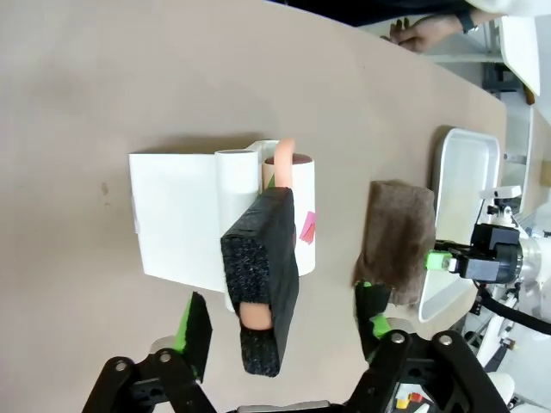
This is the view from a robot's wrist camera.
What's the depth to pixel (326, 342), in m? The depth is 0.418 m.
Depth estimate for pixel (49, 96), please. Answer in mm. Estimated at 170 mm.
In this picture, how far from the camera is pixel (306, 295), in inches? I'd estimate 14.4 in.
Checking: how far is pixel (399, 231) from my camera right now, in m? It's 0.389 m away.
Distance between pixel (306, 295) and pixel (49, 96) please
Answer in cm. Best guess: 33.3 cm.
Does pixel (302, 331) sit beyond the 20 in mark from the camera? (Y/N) N
